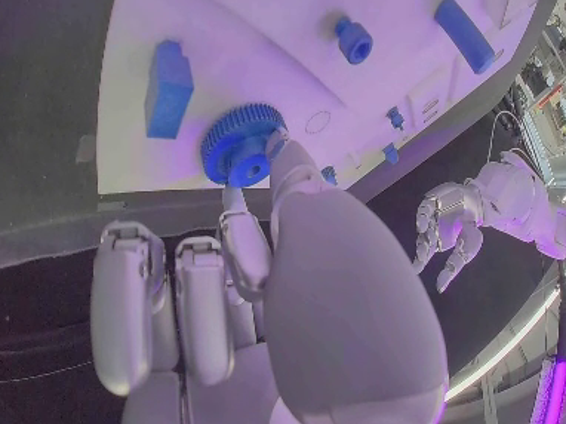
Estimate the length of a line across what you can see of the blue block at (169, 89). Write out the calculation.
Actual span ≈ 3.1 cm
Edges: (162, 139), (177, 44)
Span in pixels = √((177 - 162)² + (139 - 44)²) = 96 px
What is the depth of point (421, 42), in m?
0.103
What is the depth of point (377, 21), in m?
0.079
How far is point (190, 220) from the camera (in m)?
0.213
